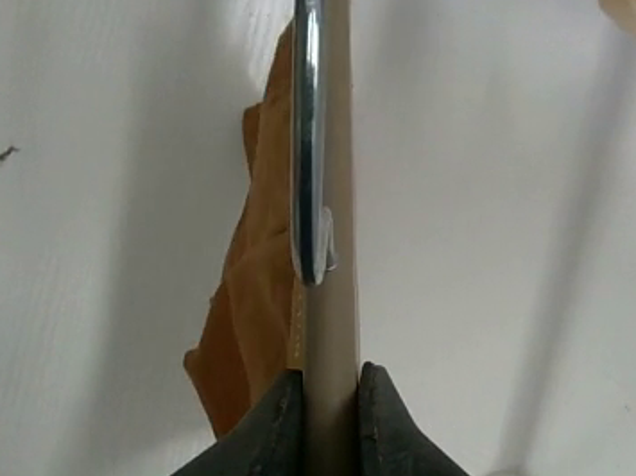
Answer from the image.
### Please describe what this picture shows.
A long greyish-tan object with a shiny silver strip along it extends up from between two dark gripper fingers, above a rumpled brown cloth on a white surface.

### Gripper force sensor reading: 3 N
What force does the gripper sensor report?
The gripper force sensor reports 3 N.

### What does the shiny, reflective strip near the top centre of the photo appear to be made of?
Polished metal

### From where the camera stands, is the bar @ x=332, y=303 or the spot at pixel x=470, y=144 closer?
bar @ x=332, y=303

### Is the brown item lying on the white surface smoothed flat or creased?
Creased

